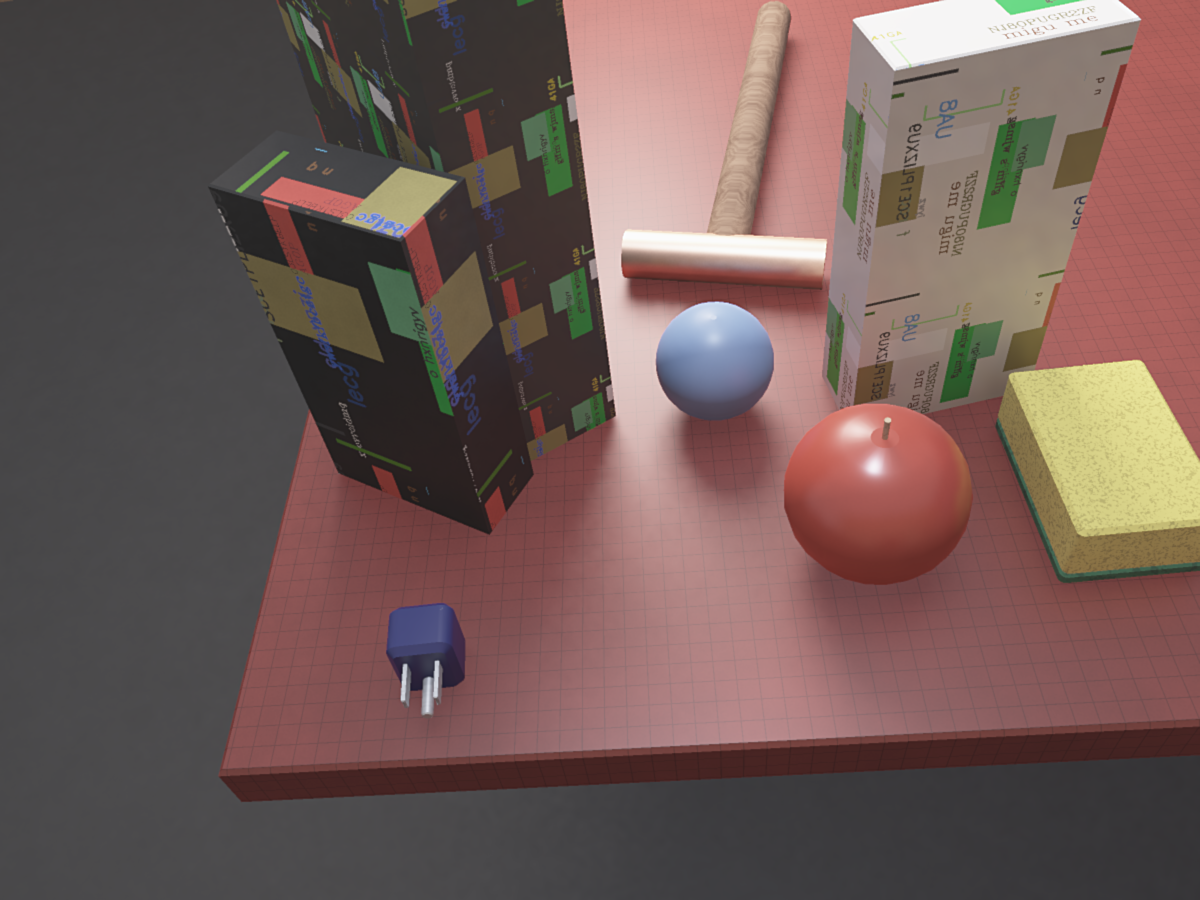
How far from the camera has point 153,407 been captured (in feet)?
6.165

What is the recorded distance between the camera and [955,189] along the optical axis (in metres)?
0.398

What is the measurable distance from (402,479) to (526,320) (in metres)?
0.099

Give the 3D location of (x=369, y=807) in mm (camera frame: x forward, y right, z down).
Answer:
(1334, -300, 465)

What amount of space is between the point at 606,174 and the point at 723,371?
24.2 centimetres

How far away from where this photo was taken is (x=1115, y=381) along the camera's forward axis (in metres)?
0.451

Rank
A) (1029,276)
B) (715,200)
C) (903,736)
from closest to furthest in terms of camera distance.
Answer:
(903,736)
(1029,276)
(715,200)

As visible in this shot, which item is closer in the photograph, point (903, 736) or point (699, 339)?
point (903, 736)

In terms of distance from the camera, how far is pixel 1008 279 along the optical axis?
0.441 meters

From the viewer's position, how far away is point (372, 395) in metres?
0.434

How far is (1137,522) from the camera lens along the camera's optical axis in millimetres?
402

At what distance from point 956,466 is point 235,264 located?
2.001 meters

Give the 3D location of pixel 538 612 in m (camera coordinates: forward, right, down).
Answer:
(0.444, -0.027, 0.070)

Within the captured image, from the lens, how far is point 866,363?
461mm

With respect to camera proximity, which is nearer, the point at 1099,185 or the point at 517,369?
the point at 517,369

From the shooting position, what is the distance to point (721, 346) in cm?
46.6

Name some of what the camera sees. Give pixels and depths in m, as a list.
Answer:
- sponge (1103, 471): 0.419 m

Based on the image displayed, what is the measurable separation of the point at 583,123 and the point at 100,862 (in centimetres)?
116.5
